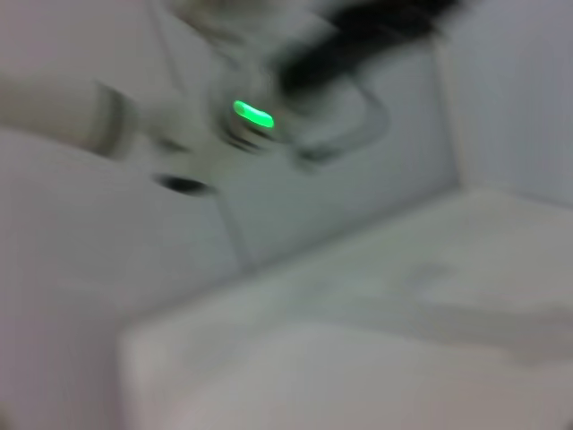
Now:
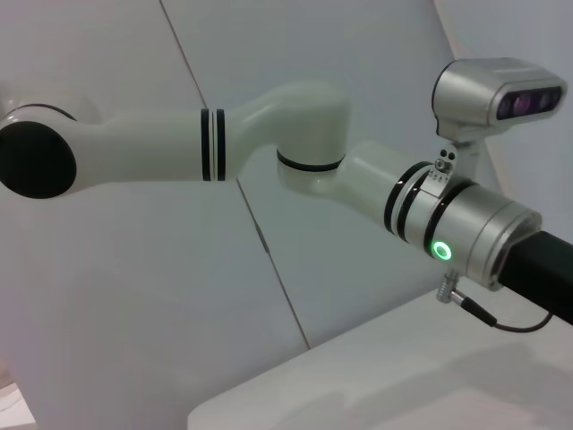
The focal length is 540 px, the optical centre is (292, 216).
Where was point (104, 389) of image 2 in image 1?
[50, 314]
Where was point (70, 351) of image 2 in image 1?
[13, 274]
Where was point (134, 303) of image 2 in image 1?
[85, 228]
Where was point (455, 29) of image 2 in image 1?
out of view
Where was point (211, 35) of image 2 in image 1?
out of view
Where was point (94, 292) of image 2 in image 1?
[41, 214]
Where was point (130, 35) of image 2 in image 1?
out of view
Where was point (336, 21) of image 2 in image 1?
out of view
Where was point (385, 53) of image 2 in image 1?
out of view
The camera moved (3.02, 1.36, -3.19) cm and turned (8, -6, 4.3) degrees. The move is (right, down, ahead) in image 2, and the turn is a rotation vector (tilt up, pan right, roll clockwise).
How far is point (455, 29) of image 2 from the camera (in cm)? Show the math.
In image 1: out of view, so can't triangulate
Depth: about 81.4 cm
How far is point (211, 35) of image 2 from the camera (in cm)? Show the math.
In image 1: out of view, so can't triangulate
Depth: about 73.8 cm
